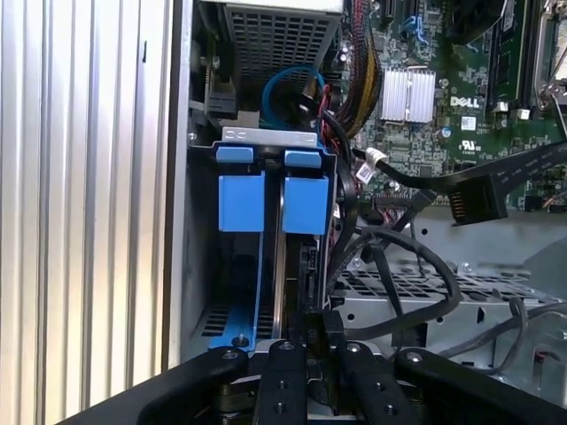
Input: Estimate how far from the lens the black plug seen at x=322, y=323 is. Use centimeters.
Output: I'd estimate 15 centimeters.
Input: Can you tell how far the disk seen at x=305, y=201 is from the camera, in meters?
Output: Estimated at 0.16 meters.
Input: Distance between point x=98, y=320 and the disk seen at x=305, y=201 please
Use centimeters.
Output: roughly 25 centimeters
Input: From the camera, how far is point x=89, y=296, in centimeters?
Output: Around 31 centimeters.
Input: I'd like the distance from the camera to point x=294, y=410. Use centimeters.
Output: It's roughly 8 centimeters from the lens.
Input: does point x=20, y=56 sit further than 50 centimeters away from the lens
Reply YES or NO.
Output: NO
